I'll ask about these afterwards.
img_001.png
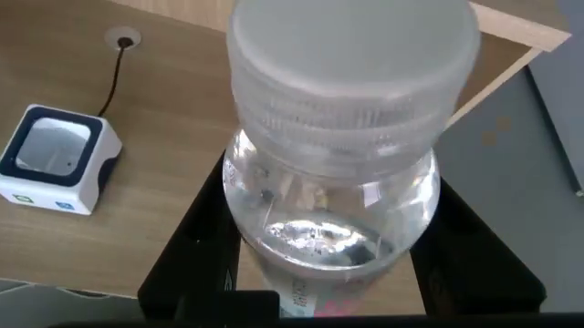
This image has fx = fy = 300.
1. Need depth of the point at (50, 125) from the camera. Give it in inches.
14.0 inches.
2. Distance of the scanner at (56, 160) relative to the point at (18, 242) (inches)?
4.5 inches.
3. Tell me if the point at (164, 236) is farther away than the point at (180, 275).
Yes.
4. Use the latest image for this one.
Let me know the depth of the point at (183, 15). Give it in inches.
21.5 inches.
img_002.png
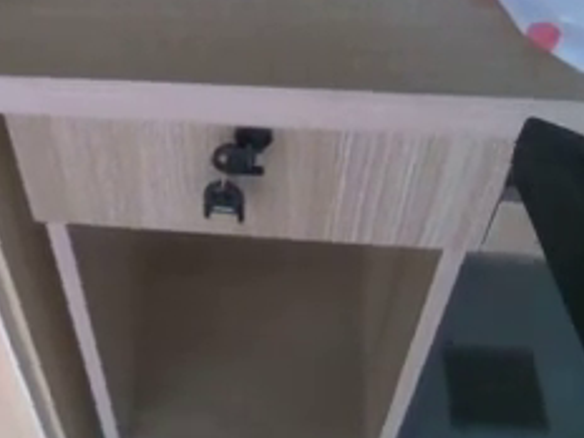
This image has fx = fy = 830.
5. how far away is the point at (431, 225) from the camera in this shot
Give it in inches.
21.3 inches.
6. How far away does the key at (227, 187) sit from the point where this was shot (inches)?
19.3 inches.
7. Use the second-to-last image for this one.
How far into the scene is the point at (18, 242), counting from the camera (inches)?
14.0 inches.
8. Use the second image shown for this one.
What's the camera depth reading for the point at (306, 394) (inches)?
38.3 inches.
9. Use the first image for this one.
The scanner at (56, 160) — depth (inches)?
13.6 inches.
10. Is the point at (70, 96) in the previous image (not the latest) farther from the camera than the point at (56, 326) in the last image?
No.
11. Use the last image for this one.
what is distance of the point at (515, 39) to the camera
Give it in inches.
18.6 inches.
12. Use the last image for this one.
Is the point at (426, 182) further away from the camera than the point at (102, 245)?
No.
